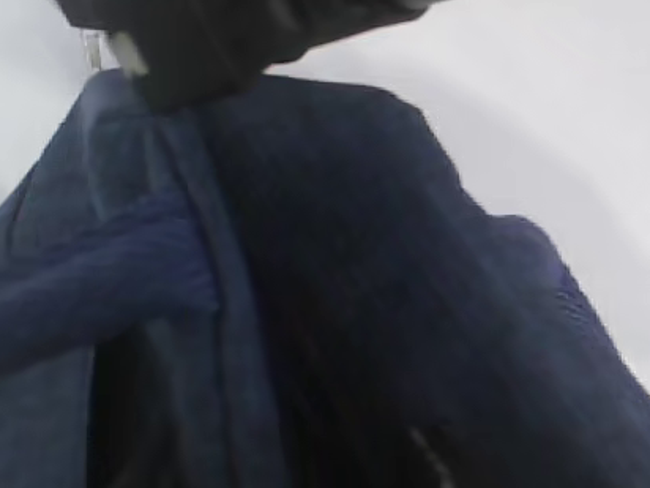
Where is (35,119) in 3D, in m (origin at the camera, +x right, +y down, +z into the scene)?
(-0.117, -0.050, 0.312)

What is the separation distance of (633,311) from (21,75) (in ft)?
0.971

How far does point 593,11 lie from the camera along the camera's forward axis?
48.0cm

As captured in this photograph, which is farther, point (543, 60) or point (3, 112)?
point (543, 60)

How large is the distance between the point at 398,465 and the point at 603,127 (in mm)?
367

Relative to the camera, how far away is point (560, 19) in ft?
1.525

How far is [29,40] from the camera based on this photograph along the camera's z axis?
1.082 ft

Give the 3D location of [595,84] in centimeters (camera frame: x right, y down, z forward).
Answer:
(15.0, -8.8, 44.6)

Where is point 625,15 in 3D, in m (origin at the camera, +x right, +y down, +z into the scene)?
(0.181, -0.138, 0.489)

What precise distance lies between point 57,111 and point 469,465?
0.266 metres

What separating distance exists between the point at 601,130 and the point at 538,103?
3.9 cm

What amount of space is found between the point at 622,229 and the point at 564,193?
35mm

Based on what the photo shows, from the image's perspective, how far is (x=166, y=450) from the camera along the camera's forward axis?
101 mm

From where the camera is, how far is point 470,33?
43.3 cm

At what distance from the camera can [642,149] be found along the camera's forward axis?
0.434 meters

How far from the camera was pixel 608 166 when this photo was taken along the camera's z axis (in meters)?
0.418

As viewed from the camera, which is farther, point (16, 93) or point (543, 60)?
point (543, 60)

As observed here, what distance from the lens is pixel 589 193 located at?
0.403 meters

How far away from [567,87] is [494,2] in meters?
0.065

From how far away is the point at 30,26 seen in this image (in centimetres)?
33.4
